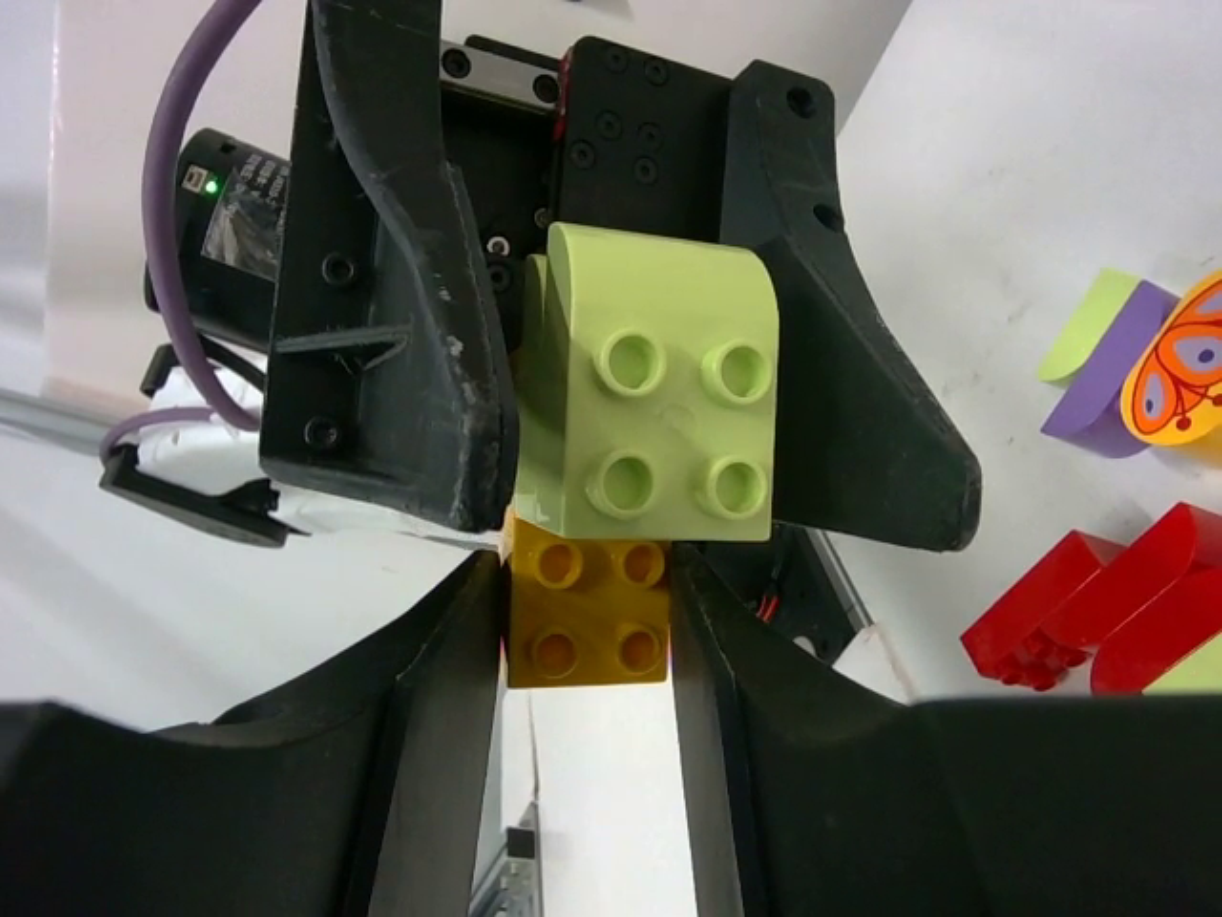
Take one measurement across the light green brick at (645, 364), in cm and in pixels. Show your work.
Real size ≈ 4.5 cm
Endpoints: (639, 538), (651, 237)
Size in the image = sqrt((651 - 639)^2 + (538 - 237)^2) = 301 px
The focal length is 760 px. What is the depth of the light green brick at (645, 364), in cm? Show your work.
Depth = focal length * real size / size in the image = 760 * 4.5 / 301 = 11.4 cm
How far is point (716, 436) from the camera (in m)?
0.11
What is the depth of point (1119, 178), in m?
0.32
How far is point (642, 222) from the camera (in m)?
0.17
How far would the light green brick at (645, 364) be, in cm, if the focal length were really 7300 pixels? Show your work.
Depth = focal length * real size / size in the image = 7300 * 4.5 / 301 = 109.1 cm
